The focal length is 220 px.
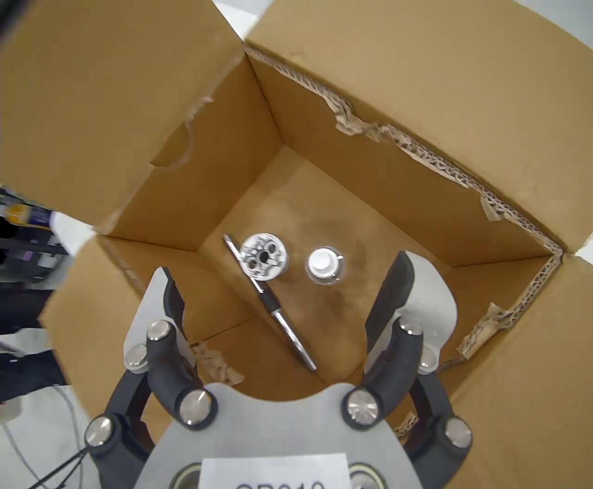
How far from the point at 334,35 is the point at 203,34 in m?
0.11

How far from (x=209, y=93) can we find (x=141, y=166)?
9.6cm

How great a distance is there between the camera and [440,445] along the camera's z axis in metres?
0.06

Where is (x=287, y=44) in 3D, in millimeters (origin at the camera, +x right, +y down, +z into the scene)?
(-5, -175, 178)

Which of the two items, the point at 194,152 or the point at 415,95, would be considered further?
the point at 194,152

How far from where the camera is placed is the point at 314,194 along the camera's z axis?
0.33 metres

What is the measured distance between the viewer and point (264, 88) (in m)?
0.23

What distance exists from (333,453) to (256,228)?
0.995ft

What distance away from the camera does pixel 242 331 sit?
10.40 inches

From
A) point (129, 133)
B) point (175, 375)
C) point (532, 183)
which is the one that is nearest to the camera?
point (175, 375)

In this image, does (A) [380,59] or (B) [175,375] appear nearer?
(B) [175,375]

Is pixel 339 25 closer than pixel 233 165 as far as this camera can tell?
Yes

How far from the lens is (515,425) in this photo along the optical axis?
0.359ft

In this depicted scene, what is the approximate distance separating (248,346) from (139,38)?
297 millimetres

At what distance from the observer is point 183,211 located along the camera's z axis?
0.931 ft

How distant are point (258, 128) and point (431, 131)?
0.20 metres

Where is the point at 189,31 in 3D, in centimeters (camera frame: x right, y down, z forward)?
(-8.8, -18.6, 17.4)

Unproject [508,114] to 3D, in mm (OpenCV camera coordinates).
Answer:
(142, -89, 134)

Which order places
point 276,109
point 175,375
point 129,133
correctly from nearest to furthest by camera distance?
1. point 175,375
2. point 129,133
3. point 276,109

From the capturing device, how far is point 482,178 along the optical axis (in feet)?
0.45

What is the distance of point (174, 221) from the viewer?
282mm

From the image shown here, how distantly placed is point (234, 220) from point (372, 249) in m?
0.21

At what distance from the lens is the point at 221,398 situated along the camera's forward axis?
0.207 ft
